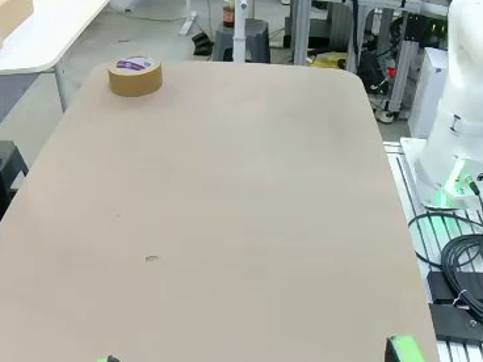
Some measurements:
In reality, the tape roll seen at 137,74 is 0.107 m wide.
